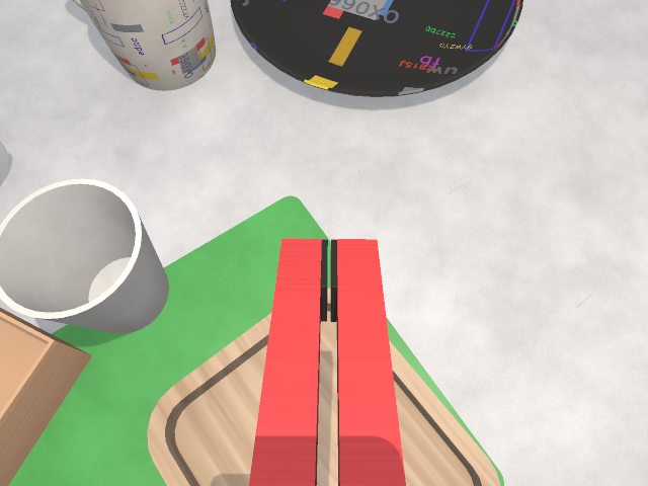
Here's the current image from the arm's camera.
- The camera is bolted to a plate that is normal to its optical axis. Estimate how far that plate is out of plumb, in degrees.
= 66
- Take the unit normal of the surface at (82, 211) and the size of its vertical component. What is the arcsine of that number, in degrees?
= 9
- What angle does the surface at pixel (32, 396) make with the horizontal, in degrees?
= 90
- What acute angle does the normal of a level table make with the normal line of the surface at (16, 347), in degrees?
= 0
